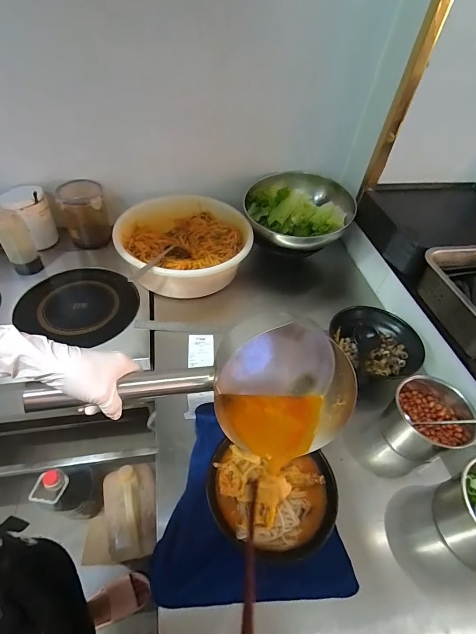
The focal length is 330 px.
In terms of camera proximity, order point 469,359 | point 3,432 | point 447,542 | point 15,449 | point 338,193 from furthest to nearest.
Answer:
point 15,449
point 3,432
point 338,193
point 469,359
point 447,542

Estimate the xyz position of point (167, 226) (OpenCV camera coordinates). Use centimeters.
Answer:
(-21.9, -27.7, 100.2)

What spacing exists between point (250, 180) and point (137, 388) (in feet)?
2.553

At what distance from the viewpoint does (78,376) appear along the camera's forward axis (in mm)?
350

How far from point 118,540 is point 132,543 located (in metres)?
0.044

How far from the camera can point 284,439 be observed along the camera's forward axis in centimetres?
49.5

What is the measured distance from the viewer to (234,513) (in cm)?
46.9

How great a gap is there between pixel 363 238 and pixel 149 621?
1319mm

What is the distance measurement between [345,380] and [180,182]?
2.264 ft

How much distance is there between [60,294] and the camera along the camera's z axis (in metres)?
0.834

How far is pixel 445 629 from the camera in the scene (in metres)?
0.758

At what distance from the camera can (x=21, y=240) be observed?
79.8 centimetres

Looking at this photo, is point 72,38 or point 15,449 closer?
point 72,38

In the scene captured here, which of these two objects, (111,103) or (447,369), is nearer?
(111,103)

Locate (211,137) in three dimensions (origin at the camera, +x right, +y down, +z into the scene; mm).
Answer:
(-59, -390, 716)

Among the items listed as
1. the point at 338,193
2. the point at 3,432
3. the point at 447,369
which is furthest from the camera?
the point at 3,432

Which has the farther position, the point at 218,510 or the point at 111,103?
the point at 111,103

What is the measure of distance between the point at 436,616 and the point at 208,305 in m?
0.932

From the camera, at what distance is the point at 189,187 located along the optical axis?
3.053ft

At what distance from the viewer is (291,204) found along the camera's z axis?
2.943 ft

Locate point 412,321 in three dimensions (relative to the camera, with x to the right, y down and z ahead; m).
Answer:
(0.458, 0.012, 0.884)

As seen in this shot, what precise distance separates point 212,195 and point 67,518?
122.0 cm

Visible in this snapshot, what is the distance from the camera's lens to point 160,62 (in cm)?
43.7
